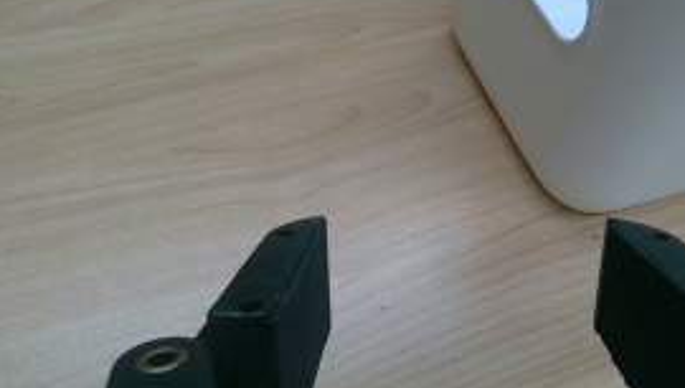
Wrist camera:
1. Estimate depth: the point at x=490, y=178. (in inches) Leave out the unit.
11.4
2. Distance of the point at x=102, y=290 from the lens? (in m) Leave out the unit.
0.252
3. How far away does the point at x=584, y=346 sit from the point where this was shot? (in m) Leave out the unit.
0.239
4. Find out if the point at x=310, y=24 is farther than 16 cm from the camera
Yes
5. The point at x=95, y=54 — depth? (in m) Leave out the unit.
0.330
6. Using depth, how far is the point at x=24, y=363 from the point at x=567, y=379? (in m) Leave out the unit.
0.229
